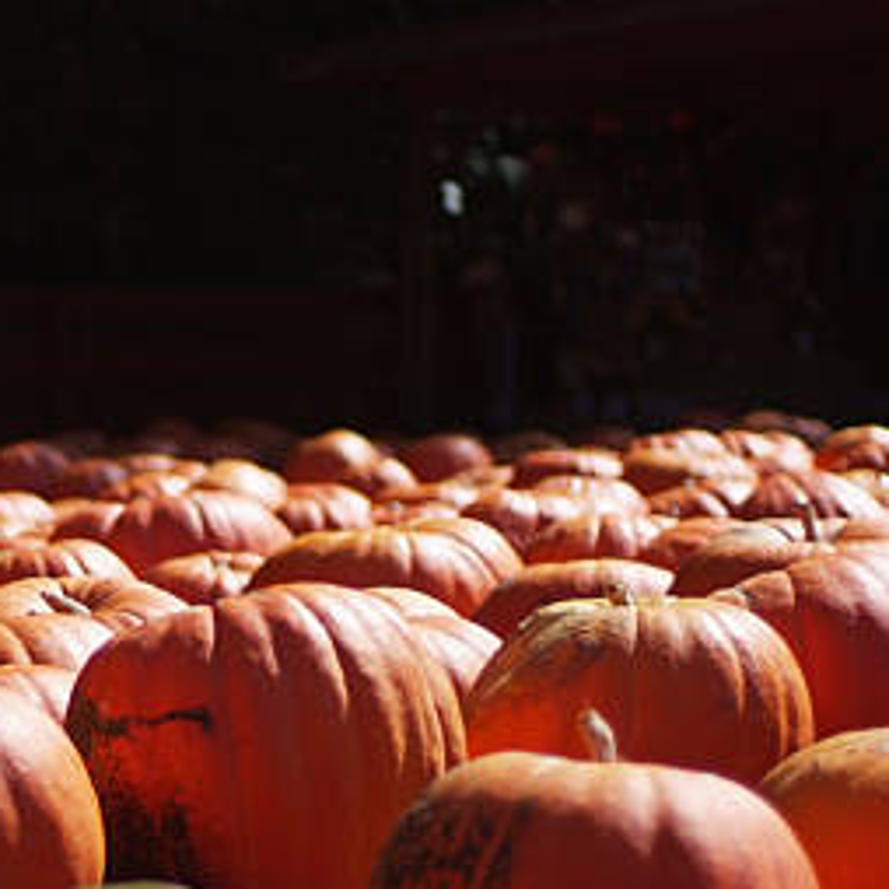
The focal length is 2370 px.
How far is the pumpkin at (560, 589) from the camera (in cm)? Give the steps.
Edges: (474, 621), (663, 568)
Physical size ≈ 38.6 cm
Size in pixels = sqrt((663 - 474)^2 + (621 - 568)^2) = 196 px
Depth = focal length * physical size / size in pixels = 2370 * 38.6 / 196 = 466.7 cm
